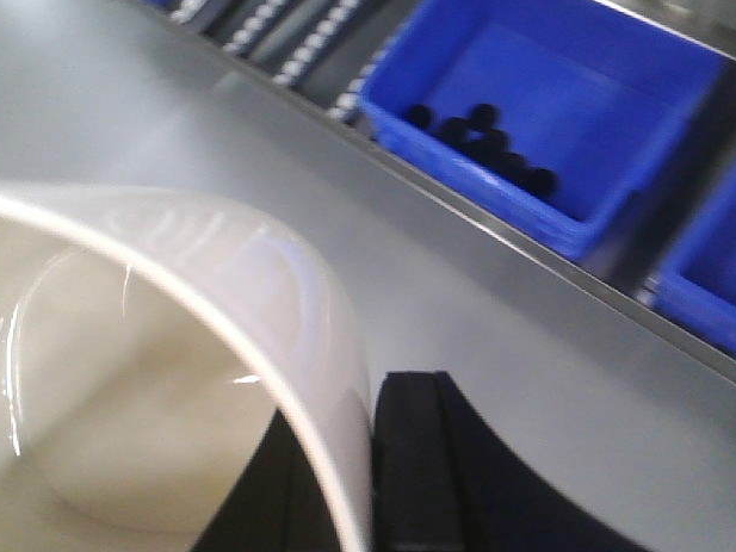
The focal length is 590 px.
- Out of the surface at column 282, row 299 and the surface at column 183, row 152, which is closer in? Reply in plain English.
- The surface at column 282, row 299 is closest.
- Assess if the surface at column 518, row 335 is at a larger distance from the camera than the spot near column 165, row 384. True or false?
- true
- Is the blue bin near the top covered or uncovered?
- Uncovered, open at the top
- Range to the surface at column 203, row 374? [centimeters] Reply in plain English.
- Around 15.2 centimetres.
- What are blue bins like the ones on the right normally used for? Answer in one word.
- Storage
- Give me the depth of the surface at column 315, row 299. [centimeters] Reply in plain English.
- About 10.9 centimetres.
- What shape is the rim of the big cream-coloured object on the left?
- Its rim is smoothly curved and rounded.
